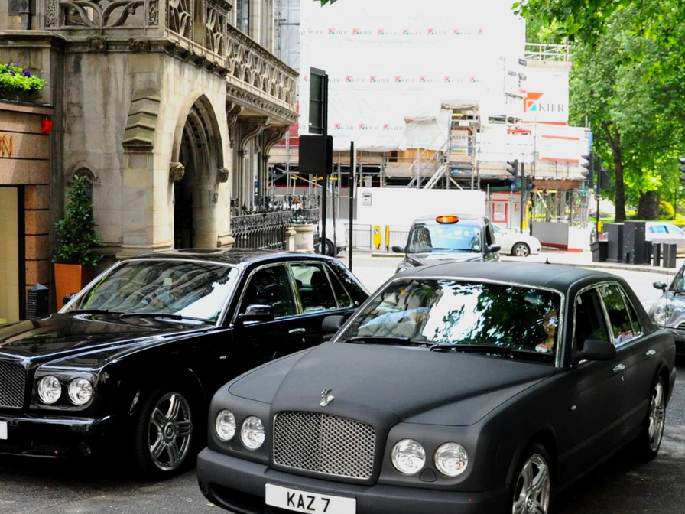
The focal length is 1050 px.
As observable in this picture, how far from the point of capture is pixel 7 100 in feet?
44.6

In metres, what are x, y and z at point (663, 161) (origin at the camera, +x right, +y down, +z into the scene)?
(19.07, -5.64, 62.79)

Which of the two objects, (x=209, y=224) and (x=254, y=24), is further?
(x=254, y=24)

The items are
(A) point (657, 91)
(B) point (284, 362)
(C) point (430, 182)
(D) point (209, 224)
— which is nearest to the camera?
(B) point (284, 362)

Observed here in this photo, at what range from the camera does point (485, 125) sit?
157 feet

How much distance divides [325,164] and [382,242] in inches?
1057

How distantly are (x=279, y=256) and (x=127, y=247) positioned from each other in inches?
247

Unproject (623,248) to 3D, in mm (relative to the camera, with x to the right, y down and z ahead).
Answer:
(9645, -273, 36263)

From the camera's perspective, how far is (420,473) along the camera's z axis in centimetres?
514

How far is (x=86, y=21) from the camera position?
47.9 feet

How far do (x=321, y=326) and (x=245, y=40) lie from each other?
14.5 meters

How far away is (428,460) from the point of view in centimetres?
514

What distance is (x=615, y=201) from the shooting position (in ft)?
206

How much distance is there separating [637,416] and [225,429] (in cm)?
322

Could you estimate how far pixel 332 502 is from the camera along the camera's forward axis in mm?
5154

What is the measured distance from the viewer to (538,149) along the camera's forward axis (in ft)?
177

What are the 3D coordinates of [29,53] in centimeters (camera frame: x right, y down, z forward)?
(-425, -275, 1426)

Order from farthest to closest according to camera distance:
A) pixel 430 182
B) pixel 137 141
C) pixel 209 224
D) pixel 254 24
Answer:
pixel 430 182
pixel 254 24
pixel 209 224
pixel 137 141

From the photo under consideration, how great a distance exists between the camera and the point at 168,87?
15.0 m

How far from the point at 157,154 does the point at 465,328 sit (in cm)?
917

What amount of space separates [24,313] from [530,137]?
135ft

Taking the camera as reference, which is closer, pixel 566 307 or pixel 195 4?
pixel 566 307

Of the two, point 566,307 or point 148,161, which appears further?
point 148,161
